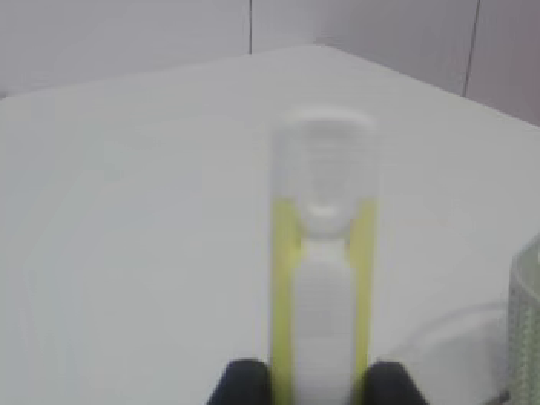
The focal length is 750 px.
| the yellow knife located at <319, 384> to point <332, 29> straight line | 37.1 in. |
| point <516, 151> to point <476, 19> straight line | 20.7 in. |
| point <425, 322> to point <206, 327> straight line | 5.2 in. |
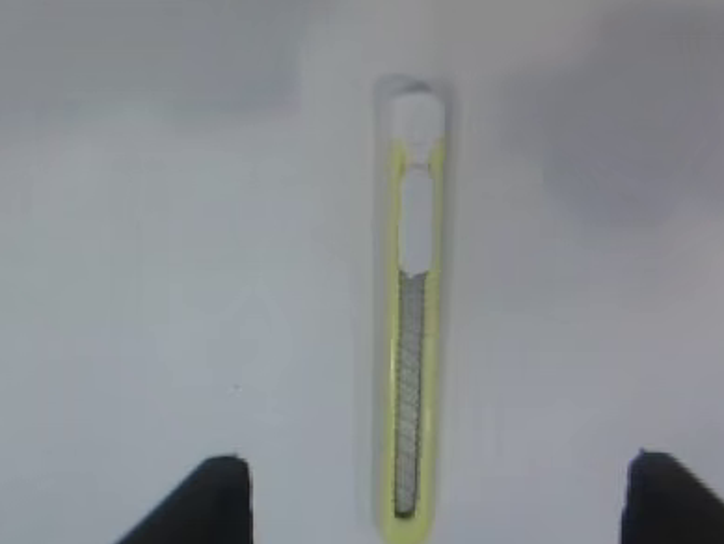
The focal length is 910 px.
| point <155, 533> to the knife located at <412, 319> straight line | 6.4 in. |
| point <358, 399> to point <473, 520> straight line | 2.0 in. |
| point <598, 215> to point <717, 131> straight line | 1.6 in. |
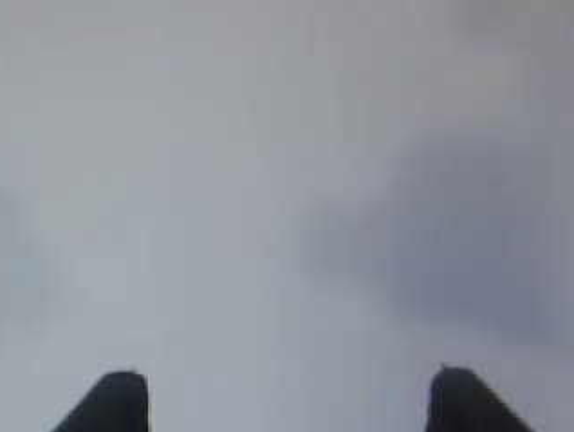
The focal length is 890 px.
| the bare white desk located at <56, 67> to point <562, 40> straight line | 7.3 in. |
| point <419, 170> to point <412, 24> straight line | 2.2 in. |
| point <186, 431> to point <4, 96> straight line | 5.2 in. |
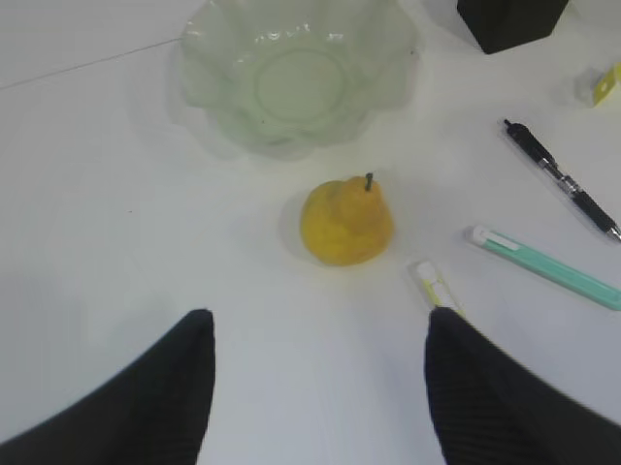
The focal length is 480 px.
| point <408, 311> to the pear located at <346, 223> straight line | 3.8 in. |
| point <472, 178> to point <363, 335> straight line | 6.9 in. |
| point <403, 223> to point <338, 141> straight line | 4.1 in. |
